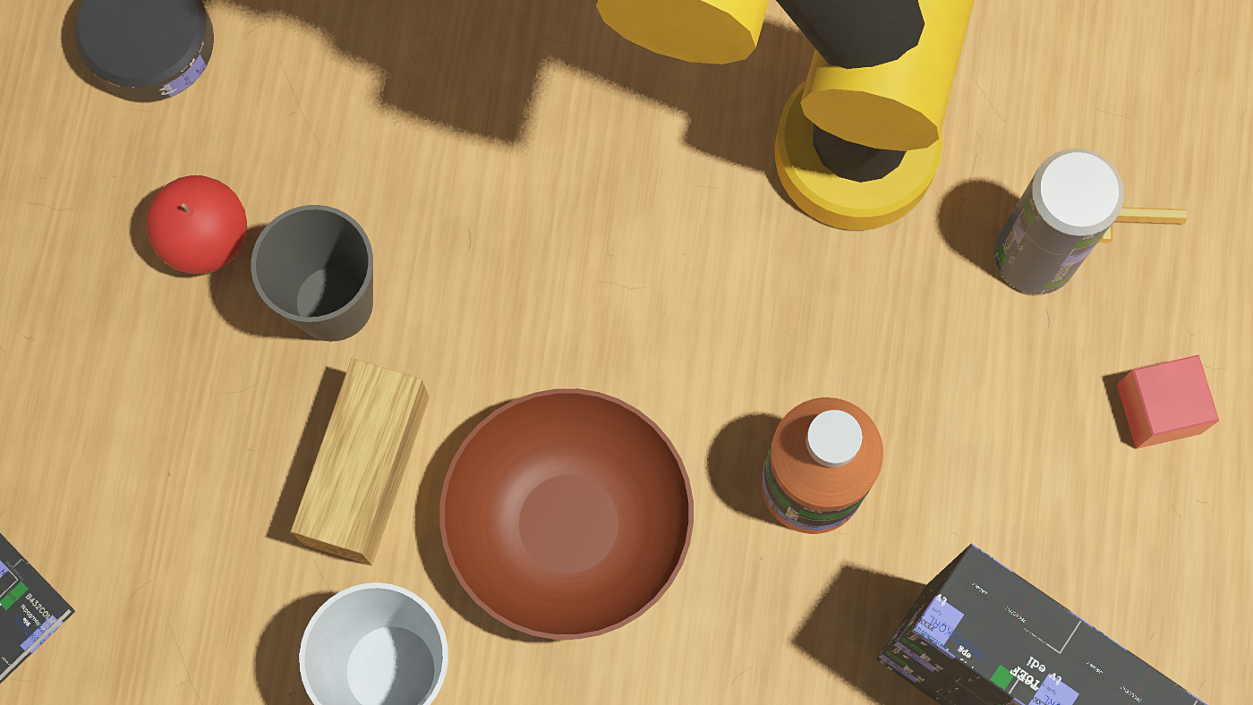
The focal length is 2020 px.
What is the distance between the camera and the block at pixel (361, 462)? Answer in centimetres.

121

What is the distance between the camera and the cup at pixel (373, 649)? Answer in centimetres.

123

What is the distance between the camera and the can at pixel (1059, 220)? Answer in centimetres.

116

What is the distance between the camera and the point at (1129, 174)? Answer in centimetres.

131

